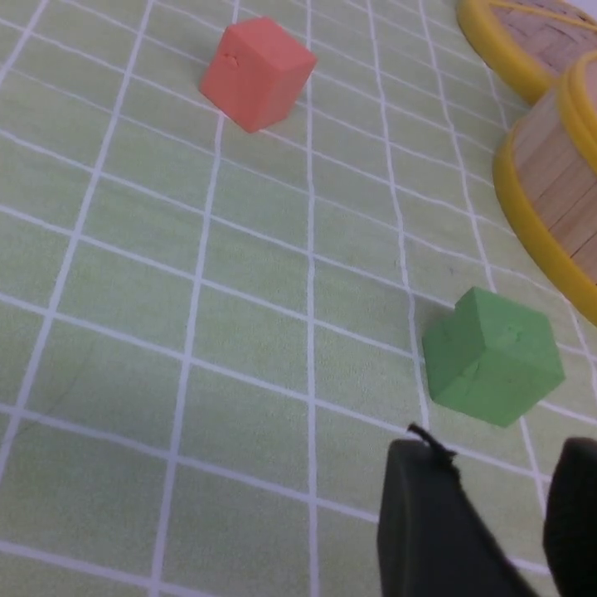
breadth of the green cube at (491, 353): 5 cm
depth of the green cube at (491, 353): 27 cm
